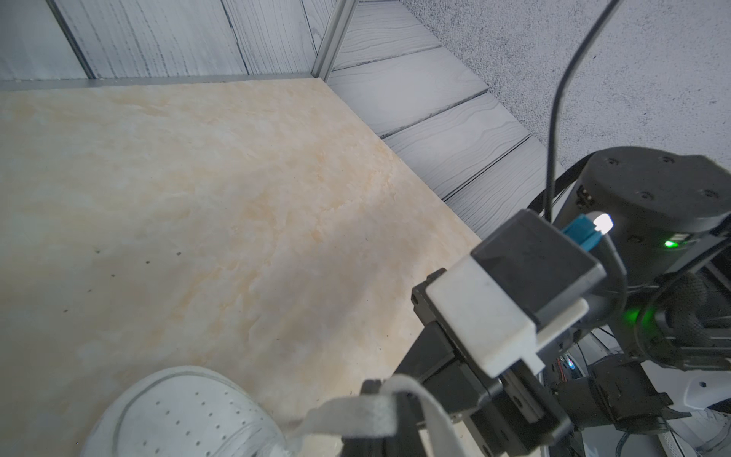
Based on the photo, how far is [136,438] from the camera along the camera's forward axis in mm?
133

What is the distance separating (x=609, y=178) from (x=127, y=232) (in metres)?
0.34

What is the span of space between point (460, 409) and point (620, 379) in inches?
15.37

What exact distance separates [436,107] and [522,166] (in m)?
0.23

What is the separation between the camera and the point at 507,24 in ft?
1.60

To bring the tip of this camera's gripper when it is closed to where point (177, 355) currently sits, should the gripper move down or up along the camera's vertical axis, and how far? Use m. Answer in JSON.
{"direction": "down", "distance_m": 0.032}

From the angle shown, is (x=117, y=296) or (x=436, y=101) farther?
(x=436, y=101)

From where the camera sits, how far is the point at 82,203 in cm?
21.7

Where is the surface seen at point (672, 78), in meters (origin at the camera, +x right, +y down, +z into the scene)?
(0.501, -0.261, 0.431)

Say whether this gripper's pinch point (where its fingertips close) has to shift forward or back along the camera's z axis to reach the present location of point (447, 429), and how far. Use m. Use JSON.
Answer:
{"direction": "back", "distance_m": 0.020}

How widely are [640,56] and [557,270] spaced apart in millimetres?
621

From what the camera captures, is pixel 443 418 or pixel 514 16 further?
pixel 514 16

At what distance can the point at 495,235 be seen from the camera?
83 mm

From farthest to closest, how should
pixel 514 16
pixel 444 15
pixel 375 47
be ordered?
pixel 375 47 > pixel 444 15 > pixel 514 16

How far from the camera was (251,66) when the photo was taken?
45.6 centimetres

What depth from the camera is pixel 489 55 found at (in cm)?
51.9

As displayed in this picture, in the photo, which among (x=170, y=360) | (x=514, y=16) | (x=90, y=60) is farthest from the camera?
(x=514, y=16)

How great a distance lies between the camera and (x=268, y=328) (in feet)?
0.80

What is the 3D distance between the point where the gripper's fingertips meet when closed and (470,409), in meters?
0.06

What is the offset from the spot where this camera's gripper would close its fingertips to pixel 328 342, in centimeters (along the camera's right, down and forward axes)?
(-4.9, 4.9, 17.5)

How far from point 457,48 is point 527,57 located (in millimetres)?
136

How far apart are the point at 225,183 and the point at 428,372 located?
29.7cm

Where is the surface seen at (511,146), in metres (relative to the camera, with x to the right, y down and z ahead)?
(0.302, -0.196, 0.561)

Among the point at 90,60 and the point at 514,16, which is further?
the point at 514,16

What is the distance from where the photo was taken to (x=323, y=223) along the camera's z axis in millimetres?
357

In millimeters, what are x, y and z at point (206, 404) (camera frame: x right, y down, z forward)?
(-101, 90, 152)

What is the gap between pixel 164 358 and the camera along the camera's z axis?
0.631ft
